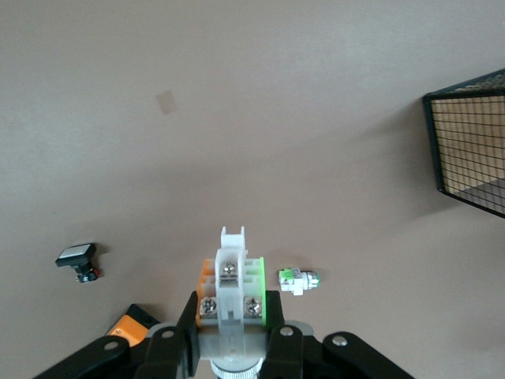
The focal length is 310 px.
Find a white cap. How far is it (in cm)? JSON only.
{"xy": [76, 260], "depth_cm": 46.9}
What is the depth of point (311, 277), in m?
0.495
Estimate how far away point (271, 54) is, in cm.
42.9
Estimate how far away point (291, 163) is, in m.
0.471
